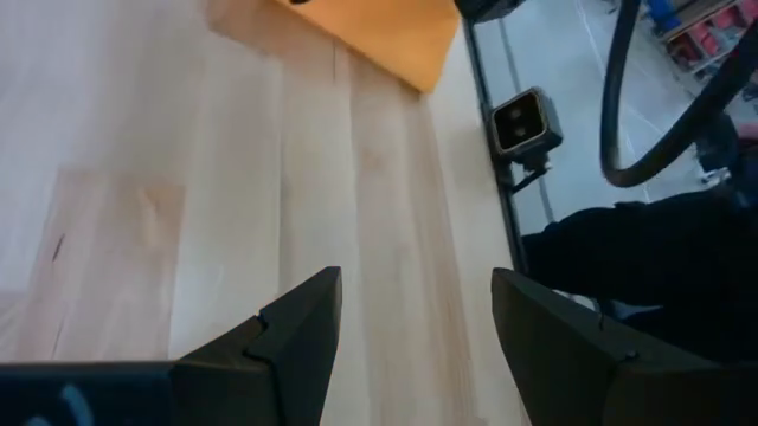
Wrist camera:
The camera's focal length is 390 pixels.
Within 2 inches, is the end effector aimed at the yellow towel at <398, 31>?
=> No
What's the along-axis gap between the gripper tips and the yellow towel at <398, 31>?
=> 20.8 centimeters
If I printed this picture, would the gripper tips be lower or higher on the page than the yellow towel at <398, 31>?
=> Lower
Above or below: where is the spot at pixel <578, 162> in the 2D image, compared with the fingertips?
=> Above
